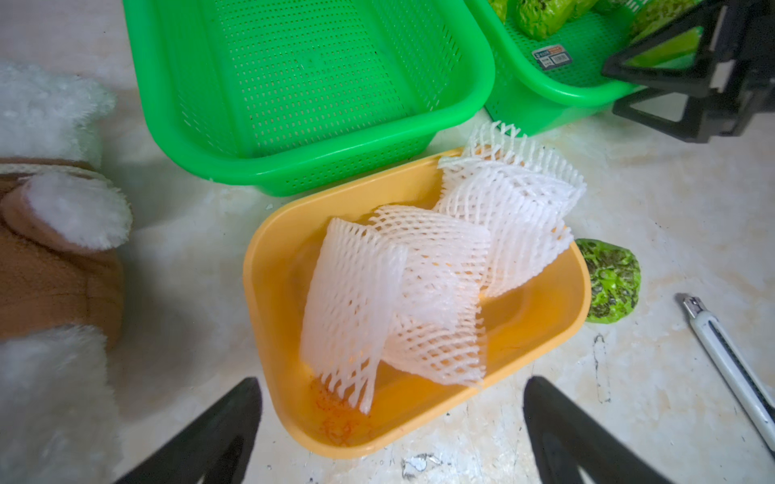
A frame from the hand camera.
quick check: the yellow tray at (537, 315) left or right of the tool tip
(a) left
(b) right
(b) right
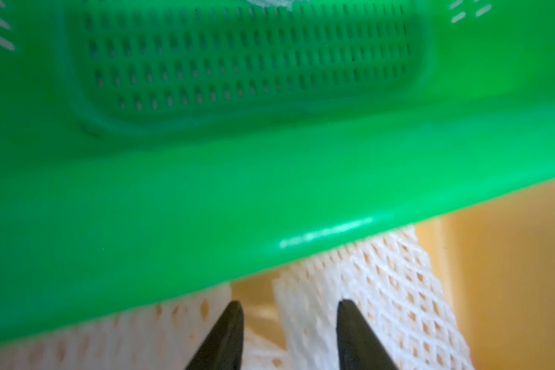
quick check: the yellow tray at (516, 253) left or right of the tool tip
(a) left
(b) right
(b) right
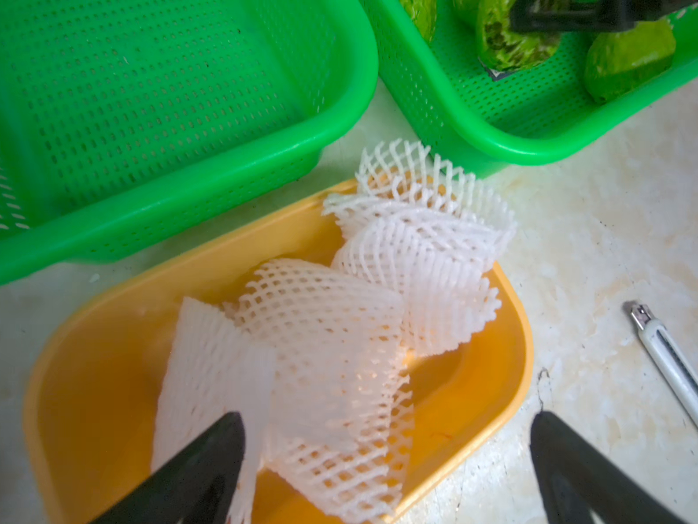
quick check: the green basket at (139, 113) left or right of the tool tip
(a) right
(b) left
(b) left
